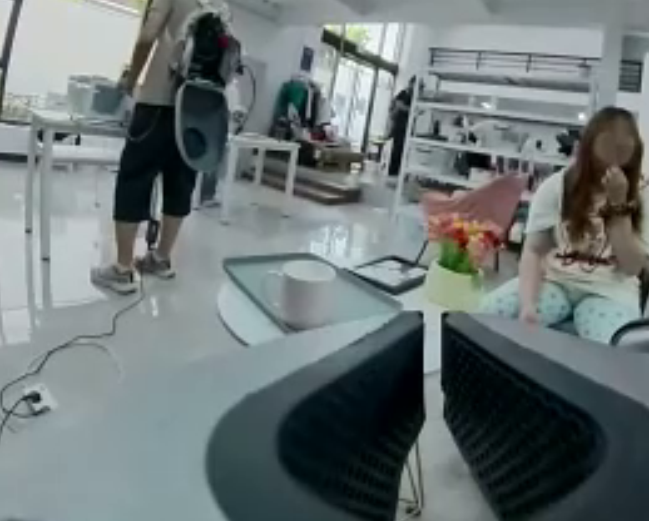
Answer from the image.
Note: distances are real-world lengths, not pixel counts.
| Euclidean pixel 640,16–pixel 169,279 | 15.6 feet |
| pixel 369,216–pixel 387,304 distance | 11.8 feet |
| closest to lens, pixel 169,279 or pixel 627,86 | pixel 169,279 |
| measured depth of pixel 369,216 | 14.1 feet |
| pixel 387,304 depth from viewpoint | 2.5 feet |
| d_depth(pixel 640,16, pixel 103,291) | 1.4 feet |
